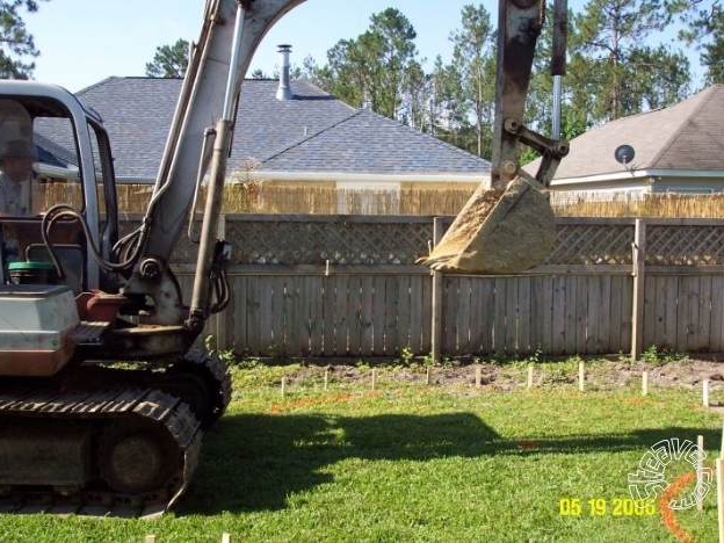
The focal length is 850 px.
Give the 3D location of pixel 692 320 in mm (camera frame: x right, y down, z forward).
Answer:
(4163, 622, 10799)

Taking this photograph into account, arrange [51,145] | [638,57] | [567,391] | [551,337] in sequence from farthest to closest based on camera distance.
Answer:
[638,57] > [551,337] > [567,391] > [51,145]

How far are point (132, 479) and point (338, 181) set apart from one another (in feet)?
44.3

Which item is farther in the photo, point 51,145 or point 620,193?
point 620,193

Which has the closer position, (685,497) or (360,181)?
(685,497)

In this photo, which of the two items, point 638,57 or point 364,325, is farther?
point 638,57

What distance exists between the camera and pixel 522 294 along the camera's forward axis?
34.5ft

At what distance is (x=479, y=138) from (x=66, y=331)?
5190 centimetres

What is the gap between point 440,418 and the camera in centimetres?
766

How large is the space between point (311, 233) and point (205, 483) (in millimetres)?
4893

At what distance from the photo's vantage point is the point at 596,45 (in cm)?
4284

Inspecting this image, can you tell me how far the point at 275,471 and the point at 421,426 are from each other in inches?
69.6

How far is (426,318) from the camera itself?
1040 centimetres

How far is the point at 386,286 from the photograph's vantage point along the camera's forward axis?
10329 millimetres

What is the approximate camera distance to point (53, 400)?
17.2 ft

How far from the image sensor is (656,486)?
5.64 m

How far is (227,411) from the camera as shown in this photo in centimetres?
793

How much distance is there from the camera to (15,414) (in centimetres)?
521

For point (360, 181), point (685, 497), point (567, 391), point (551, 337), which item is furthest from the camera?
point (360, 181)

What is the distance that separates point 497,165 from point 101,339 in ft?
9.80

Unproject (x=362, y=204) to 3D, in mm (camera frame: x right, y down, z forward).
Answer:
(9, -1091, 13886)

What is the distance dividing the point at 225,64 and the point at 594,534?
3.99 meters

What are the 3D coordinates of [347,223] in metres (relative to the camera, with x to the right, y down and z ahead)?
(-0.17, -0.58, 10.19)
